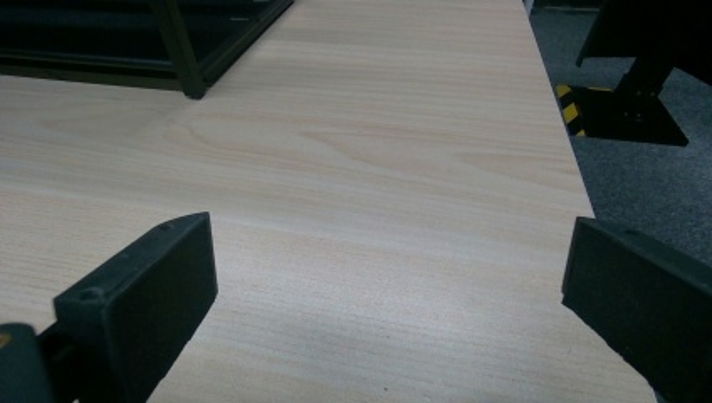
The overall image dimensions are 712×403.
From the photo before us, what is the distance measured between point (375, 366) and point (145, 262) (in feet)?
0.51

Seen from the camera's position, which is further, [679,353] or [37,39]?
[37,39]

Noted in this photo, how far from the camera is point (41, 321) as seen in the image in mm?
214

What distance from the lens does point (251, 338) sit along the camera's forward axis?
20.4cm

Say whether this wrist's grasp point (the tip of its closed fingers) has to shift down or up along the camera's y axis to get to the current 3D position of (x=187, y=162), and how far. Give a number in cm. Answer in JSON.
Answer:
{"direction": "up", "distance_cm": 4.1}

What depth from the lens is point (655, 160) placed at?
4.723ft

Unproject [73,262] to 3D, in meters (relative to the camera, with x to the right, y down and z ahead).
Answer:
(-0.190, 0.041, 0.244)

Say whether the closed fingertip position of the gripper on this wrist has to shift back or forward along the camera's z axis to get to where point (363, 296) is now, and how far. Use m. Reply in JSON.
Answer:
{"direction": "forward", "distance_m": 0.109}

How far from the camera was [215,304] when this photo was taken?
0.22 meters

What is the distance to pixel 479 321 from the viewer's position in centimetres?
20.8

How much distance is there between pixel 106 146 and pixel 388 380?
32.4 centimetres

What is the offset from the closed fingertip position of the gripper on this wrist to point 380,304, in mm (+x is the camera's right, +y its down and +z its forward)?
(6, 55, 105)

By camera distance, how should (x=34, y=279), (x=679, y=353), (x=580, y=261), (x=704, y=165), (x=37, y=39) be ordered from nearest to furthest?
(x=679, y=353), (x=580, y=261), (x=34, y=279), (x=37, y=39), (x=704, y=165)

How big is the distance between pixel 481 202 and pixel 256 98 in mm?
260

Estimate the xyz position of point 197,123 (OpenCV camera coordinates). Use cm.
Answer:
(-15.8, -7.8, 36.4)

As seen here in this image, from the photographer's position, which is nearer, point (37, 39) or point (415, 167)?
point (415, 167)

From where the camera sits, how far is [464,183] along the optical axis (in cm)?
29.1

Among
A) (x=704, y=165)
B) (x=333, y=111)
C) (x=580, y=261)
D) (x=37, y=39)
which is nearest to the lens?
(x=580, y=261)

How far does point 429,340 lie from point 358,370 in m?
0.04

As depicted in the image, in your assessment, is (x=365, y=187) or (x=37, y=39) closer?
(x=365, y=187)

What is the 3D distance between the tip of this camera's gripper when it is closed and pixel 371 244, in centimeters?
14.0

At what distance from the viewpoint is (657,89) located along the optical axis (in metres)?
1.58

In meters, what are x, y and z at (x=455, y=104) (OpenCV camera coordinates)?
(0.104, -0.099, 0.376)

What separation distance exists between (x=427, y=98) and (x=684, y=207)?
54.45 inches

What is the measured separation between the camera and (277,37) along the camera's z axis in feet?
1.70

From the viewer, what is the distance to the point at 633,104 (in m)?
1.63
